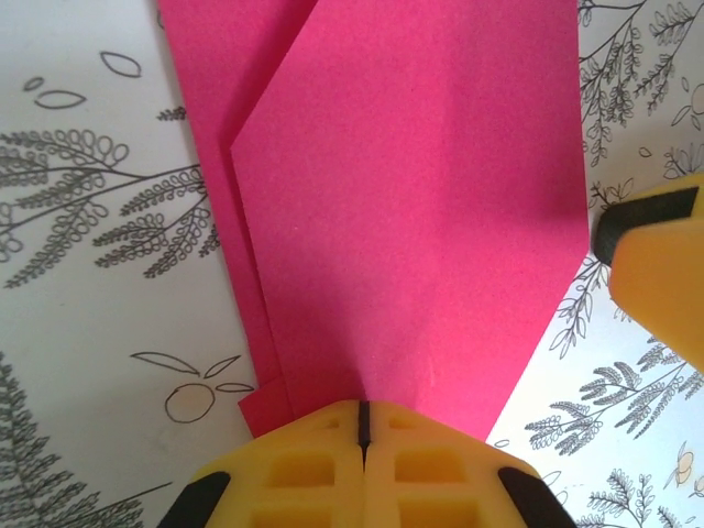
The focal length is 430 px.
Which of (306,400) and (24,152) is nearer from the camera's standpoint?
(24,152)

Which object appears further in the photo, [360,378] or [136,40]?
[360,378]

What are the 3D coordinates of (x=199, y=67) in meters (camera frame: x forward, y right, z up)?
(0.069, -0.025, 0.032)

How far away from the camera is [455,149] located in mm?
93

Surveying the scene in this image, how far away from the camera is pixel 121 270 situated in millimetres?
70

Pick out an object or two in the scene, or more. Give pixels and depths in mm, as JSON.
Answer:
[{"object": "folded pink sheet", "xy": [419, 220], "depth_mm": 92}, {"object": "bench", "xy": [89, 331], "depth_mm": 70}]

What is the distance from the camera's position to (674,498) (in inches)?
6.49

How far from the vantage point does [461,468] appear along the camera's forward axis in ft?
0.21

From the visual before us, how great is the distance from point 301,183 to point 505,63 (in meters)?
0.05

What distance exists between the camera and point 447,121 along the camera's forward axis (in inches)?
3.56

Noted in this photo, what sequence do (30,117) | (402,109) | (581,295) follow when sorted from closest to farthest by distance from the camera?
(30,117) → (402,109) → (581,295)

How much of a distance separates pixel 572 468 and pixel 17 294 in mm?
150

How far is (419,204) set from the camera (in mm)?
91

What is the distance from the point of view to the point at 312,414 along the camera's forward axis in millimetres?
84

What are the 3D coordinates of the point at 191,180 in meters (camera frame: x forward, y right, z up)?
(0.072, -0.028, 0.014)

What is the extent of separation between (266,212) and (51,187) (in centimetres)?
3.3

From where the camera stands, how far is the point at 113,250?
6.9 centimetres

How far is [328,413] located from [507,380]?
0.05m
